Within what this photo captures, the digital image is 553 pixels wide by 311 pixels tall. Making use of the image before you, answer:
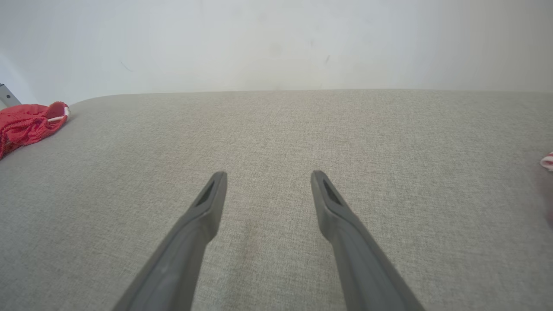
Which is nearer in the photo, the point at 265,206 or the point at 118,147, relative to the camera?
the point at 265,206

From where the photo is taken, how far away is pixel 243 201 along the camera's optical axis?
0.161 metres

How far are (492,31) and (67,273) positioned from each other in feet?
1.981

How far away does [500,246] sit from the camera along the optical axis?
0.112m

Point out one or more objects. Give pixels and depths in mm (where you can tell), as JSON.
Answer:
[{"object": "pale wall", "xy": [276, 42], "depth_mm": 439}, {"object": "garment", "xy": [26, 125]}]

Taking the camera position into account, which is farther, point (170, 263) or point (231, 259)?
point (231, 259)

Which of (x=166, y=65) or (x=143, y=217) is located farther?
(x=166, y=65)

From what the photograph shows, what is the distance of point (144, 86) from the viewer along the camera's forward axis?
24.10 inches

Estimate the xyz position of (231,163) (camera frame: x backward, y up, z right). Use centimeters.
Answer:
(-19.6, -0.9, -4.0)

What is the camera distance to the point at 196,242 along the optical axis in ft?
0.238

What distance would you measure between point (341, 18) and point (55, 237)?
48.4 centimetres

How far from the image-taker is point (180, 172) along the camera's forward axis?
0.196 m

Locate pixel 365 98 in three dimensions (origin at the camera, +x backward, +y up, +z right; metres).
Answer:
(-0.275, 0.072, 0.117)

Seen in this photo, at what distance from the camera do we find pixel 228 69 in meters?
0.506

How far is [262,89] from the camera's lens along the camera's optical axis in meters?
0.512

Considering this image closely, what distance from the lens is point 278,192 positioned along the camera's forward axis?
16.3 centimetres

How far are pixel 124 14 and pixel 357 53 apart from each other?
0.545m

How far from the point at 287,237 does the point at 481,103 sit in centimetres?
27.3
